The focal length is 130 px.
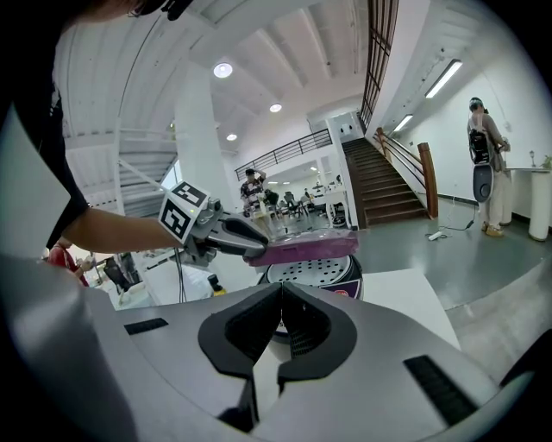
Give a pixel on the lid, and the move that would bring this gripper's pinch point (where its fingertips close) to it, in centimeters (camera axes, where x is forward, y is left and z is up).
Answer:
[310, 249], offset (9.8, -5.2, 0.4)

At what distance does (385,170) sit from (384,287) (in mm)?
3647

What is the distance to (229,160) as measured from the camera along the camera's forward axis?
715.3 centimetres

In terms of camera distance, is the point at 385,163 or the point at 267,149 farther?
the point at 267,149

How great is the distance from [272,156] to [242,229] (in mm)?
7175

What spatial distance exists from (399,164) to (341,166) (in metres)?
2.022

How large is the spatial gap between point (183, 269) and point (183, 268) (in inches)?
2.29

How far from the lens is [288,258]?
21.6 centimetres

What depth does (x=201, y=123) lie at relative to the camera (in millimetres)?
725

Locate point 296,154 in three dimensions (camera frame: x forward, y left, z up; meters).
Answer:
(6.099, -0.660, 3.248)

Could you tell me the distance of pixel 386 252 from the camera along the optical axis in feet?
4.279

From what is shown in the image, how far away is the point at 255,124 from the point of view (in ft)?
20.382

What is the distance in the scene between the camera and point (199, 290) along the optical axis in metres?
0.902

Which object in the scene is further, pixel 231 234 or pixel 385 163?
pixel 385 163

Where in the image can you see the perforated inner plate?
(312, 270)

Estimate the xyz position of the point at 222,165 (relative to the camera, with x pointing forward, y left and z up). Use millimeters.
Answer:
(865, 449, 401)

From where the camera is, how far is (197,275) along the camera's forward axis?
1173 mm

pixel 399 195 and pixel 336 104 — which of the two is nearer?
pixel 399 195

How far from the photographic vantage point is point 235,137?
6.282 m
